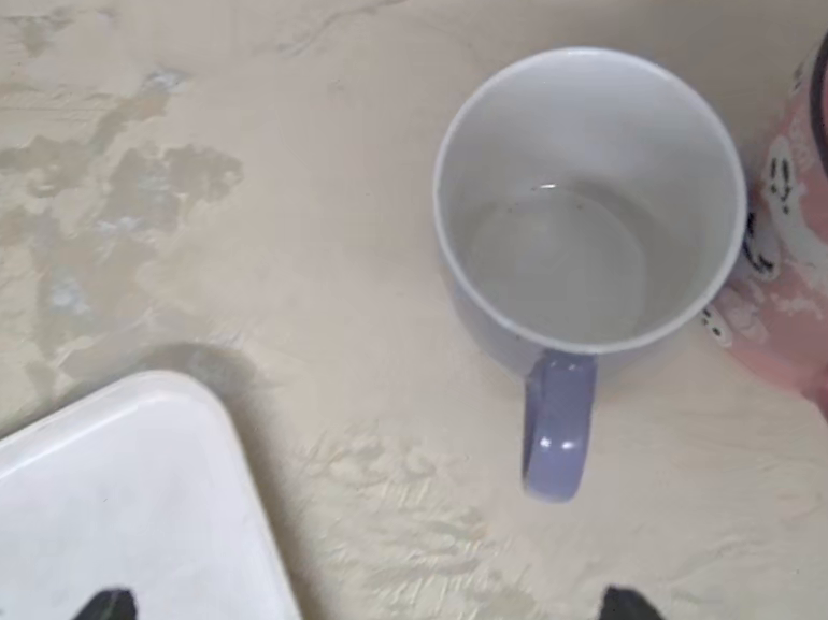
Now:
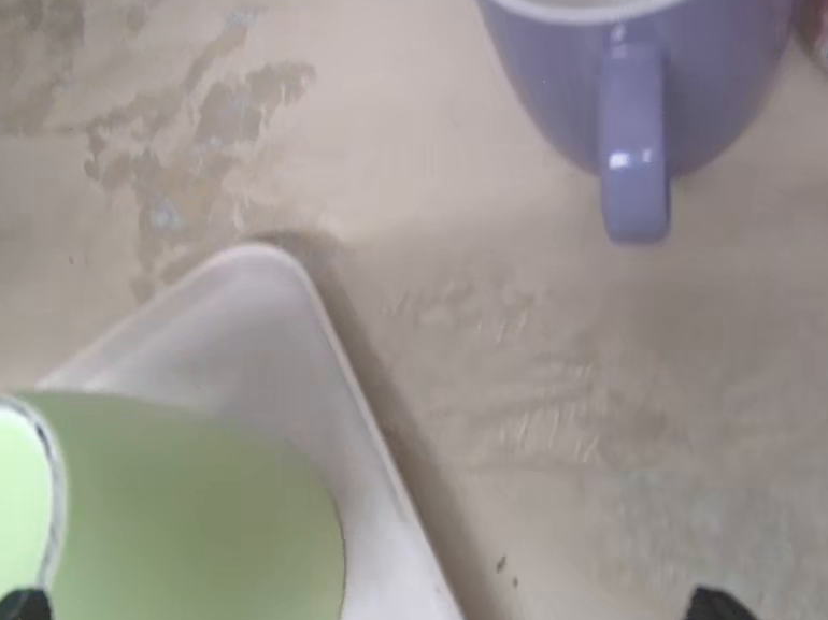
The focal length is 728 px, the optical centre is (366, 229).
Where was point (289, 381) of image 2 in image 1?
[202, 514]
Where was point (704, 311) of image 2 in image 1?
[574, 509]
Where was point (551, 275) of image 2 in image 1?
[452, 450]
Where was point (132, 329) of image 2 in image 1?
[35, 433]
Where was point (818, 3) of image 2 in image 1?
hidden
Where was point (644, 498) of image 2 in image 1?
out of view
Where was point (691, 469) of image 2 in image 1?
out of view
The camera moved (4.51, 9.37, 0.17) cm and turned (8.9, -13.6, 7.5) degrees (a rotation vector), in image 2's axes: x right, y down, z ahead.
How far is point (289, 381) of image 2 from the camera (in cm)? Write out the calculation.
In image 1: (202, 514)
Lens distortion: small, but non-square pixels can throw off triangulation
Depth by eye: about 25.5 cm
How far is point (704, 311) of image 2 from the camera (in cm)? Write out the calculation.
In image 1: (574, 509)
Lens distortion: small, but non-square pixels can throw off triangulation
Depth by eye: about 21.5 cm
